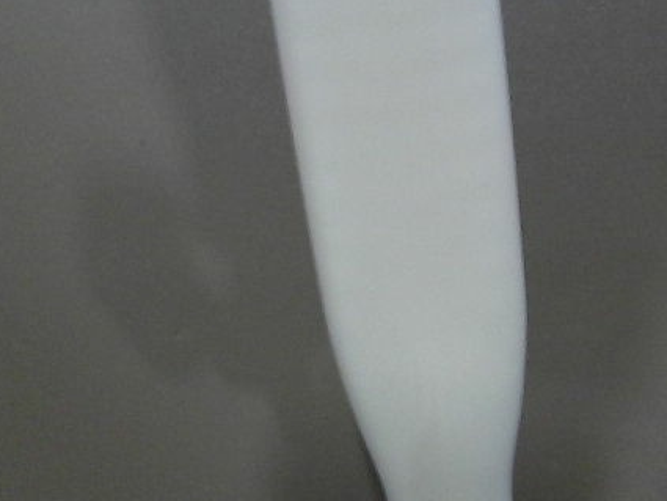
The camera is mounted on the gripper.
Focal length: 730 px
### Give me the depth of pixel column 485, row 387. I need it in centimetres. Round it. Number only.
19

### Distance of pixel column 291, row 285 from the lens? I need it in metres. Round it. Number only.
0.20

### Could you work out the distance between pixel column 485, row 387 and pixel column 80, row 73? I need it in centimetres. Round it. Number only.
13

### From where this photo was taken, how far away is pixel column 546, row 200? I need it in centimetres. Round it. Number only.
19

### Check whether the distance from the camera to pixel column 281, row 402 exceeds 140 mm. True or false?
True

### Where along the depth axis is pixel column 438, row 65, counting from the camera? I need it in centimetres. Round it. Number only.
17

